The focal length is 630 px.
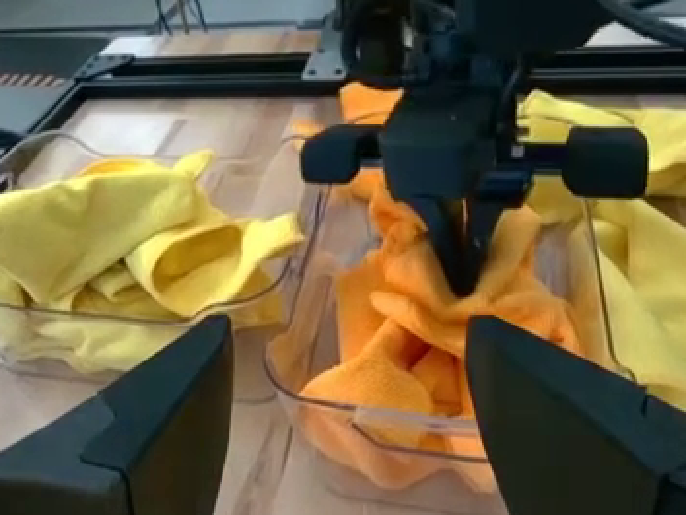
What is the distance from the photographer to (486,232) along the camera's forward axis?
0.357 meters

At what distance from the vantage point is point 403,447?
0.307 metres

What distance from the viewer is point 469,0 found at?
245 mm

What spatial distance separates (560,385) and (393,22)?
2.063ft

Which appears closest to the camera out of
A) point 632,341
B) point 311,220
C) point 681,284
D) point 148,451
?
point 148,451

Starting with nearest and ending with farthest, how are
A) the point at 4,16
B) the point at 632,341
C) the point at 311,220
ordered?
the point at 632,341 → the point at 311,220 → the point at 4,16

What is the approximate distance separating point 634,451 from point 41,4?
4.247 metres

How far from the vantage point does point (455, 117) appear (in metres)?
0.292

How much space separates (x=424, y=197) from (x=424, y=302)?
0.082 metres

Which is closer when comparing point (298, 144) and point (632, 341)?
point (632, 341)

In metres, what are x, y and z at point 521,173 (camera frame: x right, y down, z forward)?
(0.092, -0.044, 0.332)

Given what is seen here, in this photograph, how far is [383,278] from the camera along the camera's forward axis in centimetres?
39.7

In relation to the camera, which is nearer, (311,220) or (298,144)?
(311,220)

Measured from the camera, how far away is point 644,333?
0.370 m

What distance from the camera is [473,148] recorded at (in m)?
0.278

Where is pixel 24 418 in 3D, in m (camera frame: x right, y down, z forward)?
(-0.216, 0.109, 0.412)

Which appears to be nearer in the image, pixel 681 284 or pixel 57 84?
pixel 681 284

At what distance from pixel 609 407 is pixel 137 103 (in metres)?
0.739

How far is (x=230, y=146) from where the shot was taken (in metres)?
0.644

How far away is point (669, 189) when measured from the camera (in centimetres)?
51.2

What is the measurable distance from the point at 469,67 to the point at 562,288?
0.687 ft

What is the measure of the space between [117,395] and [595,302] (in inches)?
14.79

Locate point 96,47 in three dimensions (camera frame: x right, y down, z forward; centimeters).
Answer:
(-124.9, -106.2, 304.4)
